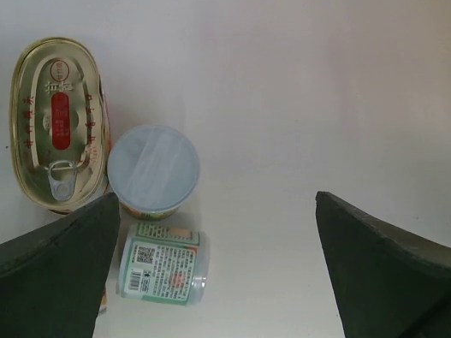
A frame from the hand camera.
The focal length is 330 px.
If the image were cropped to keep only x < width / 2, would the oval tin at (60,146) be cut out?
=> no
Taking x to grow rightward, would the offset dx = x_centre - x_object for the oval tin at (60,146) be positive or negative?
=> positive
